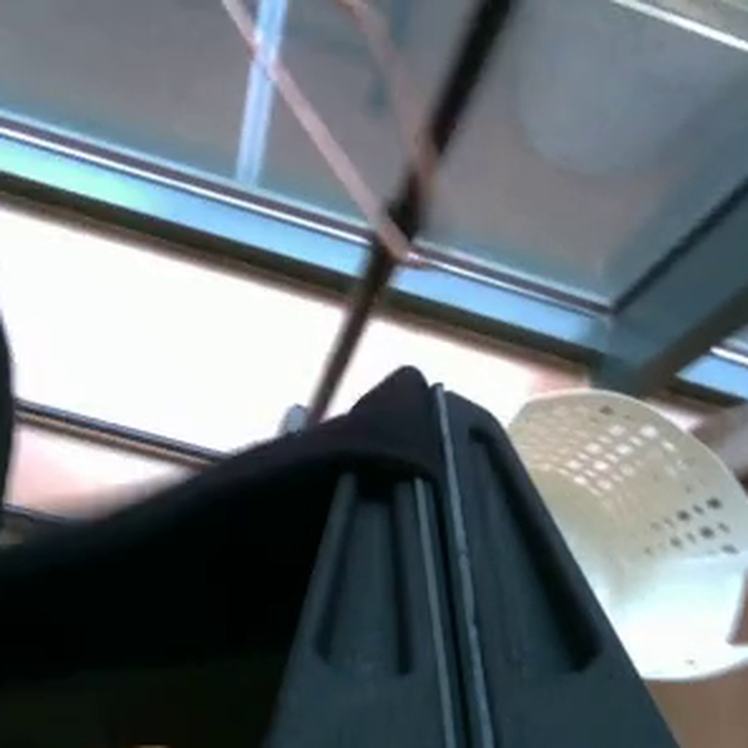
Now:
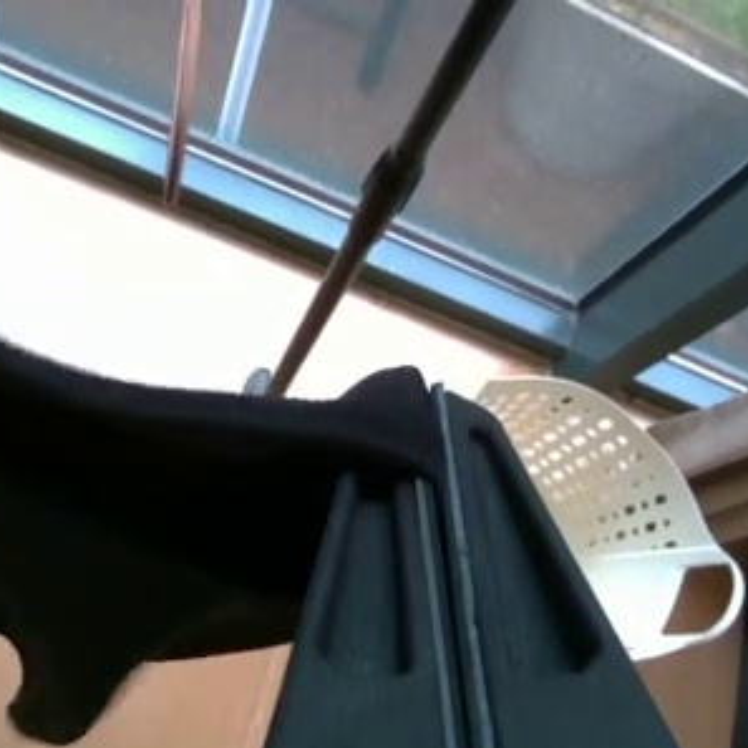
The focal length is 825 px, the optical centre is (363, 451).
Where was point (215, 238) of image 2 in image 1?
[239, 278]
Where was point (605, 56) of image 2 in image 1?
[615, 57]
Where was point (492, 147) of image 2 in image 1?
[508, 159]
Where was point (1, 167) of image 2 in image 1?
[24, 232]
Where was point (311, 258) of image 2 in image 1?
[336, 288]
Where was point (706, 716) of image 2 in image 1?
out of view
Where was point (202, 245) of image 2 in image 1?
[227, 287]
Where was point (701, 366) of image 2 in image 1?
[745, 356]
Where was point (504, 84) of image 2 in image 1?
[514, 96]
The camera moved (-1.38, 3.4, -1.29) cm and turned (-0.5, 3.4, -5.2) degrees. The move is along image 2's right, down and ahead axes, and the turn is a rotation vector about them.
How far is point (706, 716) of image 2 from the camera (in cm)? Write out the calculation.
Match in image 1: out of view, so can't triangulate
Depth ≈ 134.7 cm
